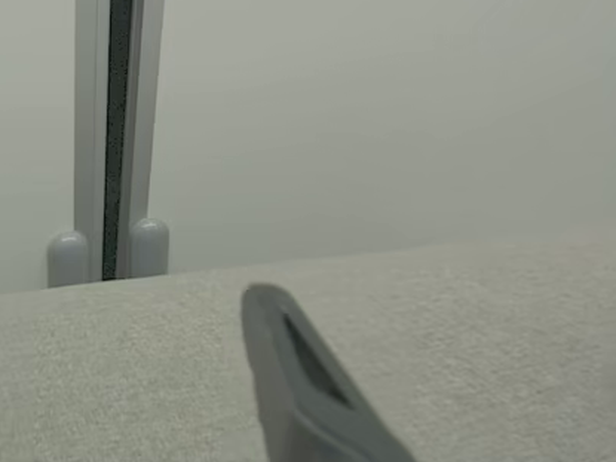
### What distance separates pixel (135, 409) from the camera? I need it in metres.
0.257 m.

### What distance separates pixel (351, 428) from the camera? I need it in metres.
0.082 m.

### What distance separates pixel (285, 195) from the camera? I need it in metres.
0.793 m.

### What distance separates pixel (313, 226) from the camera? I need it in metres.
0.832 m.

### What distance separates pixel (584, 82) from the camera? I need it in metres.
0.935 m.

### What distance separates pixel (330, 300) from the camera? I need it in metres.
0.366 m.

